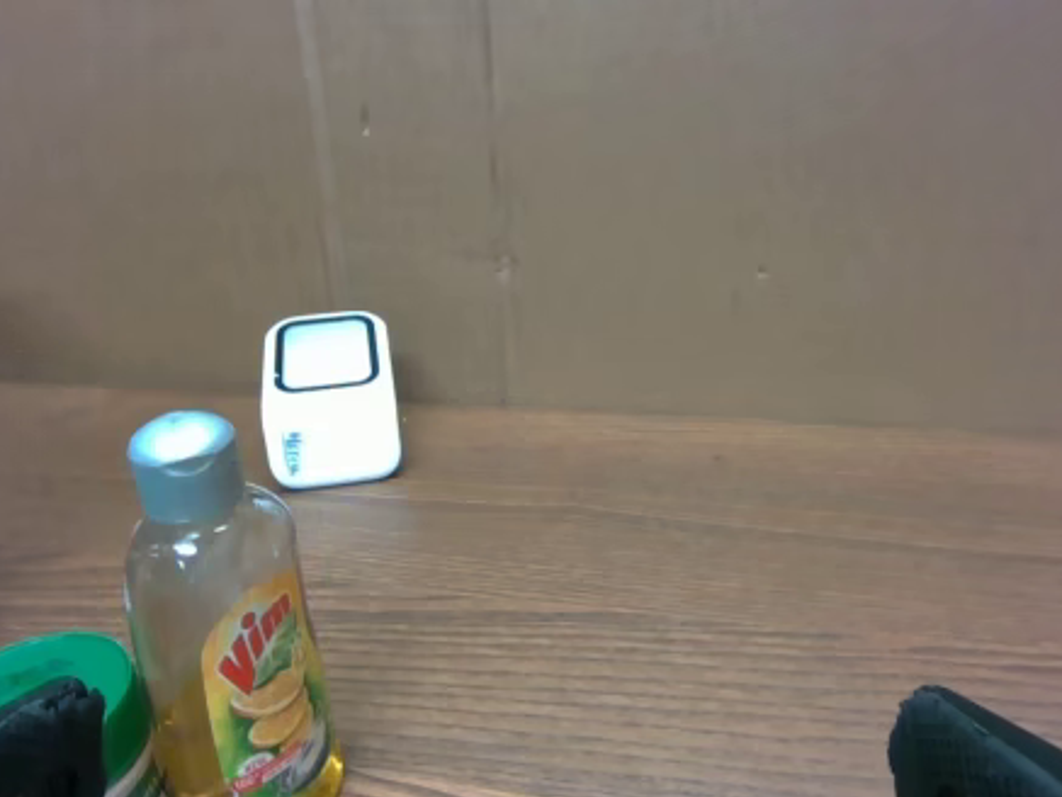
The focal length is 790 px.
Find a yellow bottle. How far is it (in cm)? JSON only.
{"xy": [224, 647], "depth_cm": 24.8}
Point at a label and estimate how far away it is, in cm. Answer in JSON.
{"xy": [263, 676], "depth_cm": 26.1}
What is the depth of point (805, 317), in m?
0.564
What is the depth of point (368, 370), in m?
0.547
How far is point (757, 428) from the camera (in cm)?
59.4
